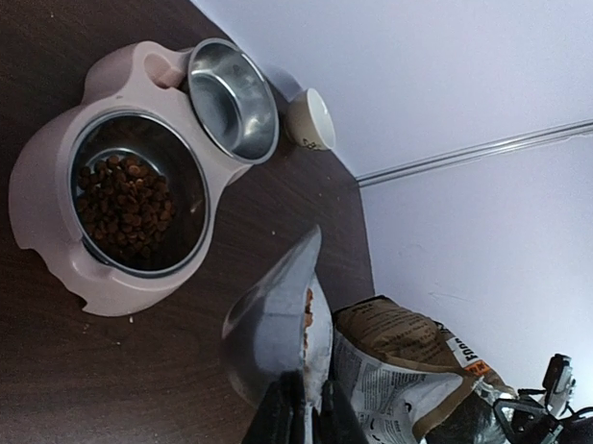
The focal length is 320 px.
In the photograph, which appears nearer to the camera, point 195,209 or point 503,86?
point 195,209

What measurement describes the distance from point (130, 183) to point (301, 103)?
36.6 centimetres

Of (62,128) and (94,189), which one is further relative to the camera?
(94,189)

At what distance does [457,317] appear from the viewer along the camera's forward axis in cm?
78.6

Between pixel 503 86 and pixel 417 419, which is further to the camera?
pixel 503 86

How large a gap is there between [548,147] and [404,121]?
510 millimetres

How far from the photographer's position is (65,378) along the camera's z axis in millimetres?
155

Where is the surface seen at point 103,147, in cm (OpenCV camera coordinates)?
(-14.1, -5.5, 20.3)

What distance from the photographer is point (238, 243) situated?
36.6 cm

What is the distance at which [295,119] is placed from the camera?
523 millimetres

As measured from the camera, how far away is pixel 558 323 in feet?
2.10

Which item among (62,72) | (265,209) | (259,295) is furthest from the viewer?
(265,209)

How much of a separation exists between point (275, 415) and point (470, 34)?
663 mm

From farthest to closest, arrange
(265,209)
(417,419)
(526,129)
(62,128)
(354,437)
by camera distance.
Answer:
(526,129) > (265,209) > (417,419) > (62,128) > (354,437)

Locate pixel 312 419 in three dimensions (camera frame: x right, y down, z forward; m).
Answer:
(0.004, 0.048, 0.069)

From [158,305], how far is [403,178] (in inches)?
34.78

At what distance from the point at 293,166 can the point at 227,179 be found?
0.28 metres

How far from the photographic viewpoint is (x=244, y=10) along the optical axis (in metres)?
0.43

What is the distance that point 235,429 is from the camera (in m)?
0.28

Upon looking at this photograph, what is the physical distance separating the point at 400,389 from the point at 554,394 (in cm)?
23.2

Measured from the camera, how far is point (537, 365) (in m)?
0.64

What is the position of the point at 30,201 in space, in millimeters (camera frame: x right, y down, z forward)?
(-153, -13, 143)

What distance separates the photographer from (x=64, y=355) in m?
0.16
